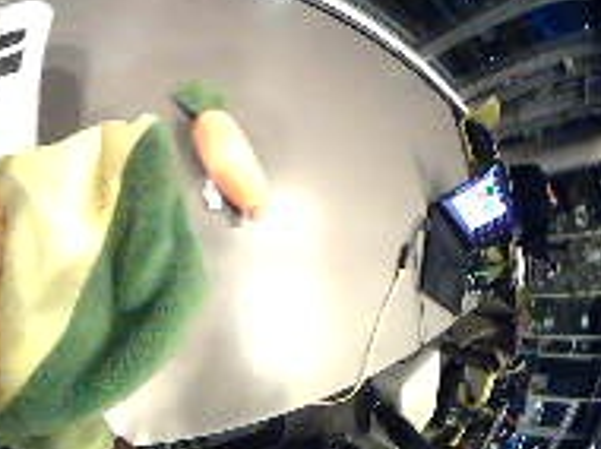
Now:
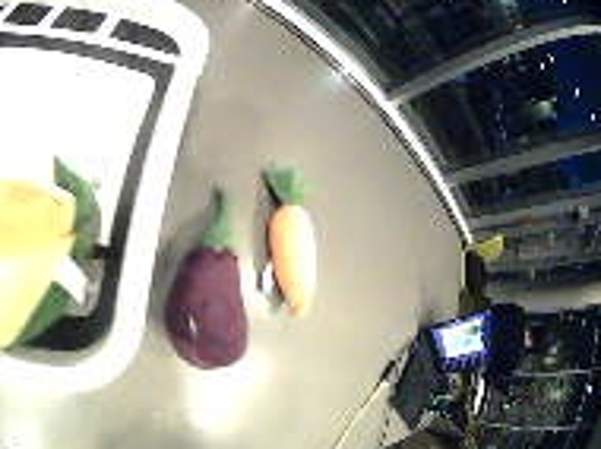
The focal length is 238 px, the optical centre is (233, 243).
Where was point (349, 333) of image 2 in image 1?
[340, 227]
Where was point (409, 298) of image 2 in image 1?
[406, 176]
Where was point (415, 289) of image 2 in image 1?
[411, 165]
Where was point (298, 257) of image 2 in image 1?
[236, 163]
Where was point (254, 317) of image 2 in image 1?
[214, 239]
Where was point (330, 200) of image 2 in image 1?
[267, 96]
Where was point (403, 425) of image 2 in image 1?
[443, 312]
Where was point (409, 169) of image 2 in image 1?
[361, 44]
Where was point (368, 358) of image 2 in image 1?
[375, 249]
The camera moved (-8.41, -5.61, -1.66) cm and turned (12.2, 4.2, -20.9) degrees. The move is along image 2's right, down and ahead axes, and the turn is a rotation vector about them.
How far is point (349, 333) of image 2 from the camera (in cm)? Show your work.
Match in image 1: (340, 227)
Lens distortion: too large to triangulate
Depth ≈ 42.7 cm
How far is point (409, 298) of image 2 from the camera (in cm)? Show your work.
Match in image 1: (406, 176)
Lens distortion: too large to triangulate
Depth ≈ 57.0 cm
